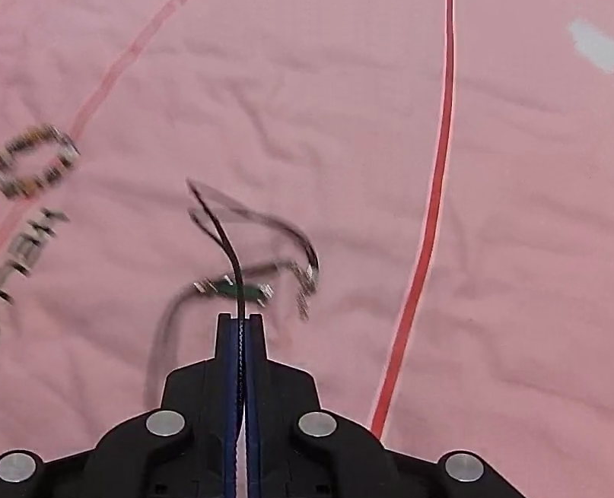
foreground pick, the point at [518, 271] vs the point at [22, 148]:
point at [518, 271]
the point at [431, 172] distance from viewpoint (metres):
0.26
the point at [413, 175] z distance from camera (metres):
0.26
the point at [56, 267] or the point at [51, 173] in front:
point at [56, 267]
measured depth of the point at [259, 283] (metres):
0.23
